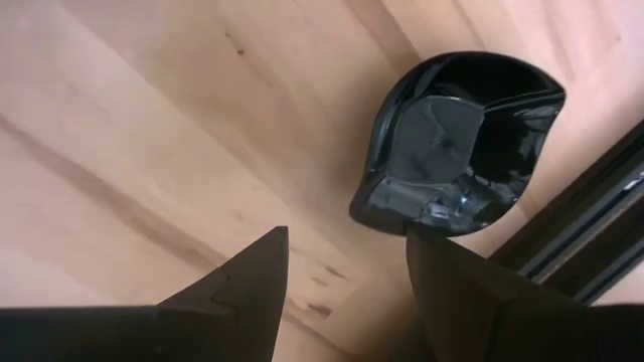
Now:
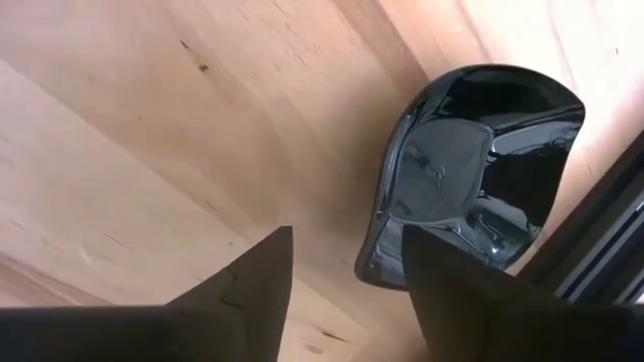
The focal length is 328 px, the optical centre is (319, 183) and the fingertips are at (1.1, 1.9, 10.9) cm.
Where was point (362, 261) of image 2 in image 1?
[353, 205]
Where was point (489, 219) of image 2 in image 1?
[475, 186]
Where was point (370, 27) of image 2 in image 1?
[374, 22]
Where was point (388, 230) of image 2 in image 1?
[383, 185]
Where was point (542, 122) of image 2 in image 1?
[527, 103]
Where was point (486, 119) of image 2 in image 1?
[475, 98]
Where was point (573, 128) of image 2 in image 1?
[554, 110]
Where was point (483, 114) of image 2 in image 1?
[472, 94]
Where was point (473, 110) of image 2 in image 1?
[462, 90]
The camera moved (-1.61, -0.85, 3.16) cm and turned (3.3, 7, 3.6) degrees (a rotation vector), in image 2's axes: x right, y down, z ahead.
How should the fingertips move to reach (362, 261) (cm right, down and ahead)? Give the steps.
Match in image 1: (353, 205)
Lens distortion: small
With the camera's turn undone = (353, 205) rotated by (-3.3, -7, -3.6) degrees = (315, 223)
Parallax in x = 315 - 362 = -47 px
Pixels from centre = 315 - 319 = -4 px
Depth = (focal length * move right - pixels from centre * move ahead) / parallax = (328 * (-1.61) - (-4) * 3.16) / (-47) = (-528.08 - (-12.64)) / (-47) = -515.44 / (-47) = 11.0 cm
Right of the camera = (x - centre x) * depth / focal length = (362 - 319) * 11.0 / 328 = 1.4 cm
Down from the camera = (y - centre y) * depth / focal length = (261 - 183) * 11.0 / 328 = 2.6 cm
Offset = (right, down, depth) - fingertips = (1.4, 2.6, 11.0) - (1.1, 1.9, 10.9) = (0.3, 0.7, 0.1) cm
Between the fingers? yes
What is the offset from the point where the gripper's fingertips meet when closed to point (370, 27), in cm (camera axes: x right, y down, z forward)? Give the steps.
Match in image 1: (374, 22)
Lens distortion: small
With the camera's turn undone = (374, 22) rotated by (-3.3, -7, -3.6) degrees = (323, 45)
Parallax in x = 323 - 370 = -47 px
Pixels from centre = 323 - 319 = 4 px
Depth = (focal length * move right - pixels from centre * move ahead) / parallax = (328 * (-1.61) - 4 * 3.16) / (-47) = (-528.08 - 12.64) / (-47) = -540.72 / (-47) = 11.5 cm
Right of the camera = (x - centre x) * depth / focal length = (370 - 319) * 11.5 / 328 = 1.8 cm
Down from the camera = (y - centre y) * depth / focal length = (27 - 183) * 11.5 / 328 = -5.5 cm
Offset = (right, down, depth) - fingertips = (1.8, -5.5, 11.5) - (1.1, 1.9, 10.9) = (0.7, -7.4, 0.6) cm
Between the fingers? no
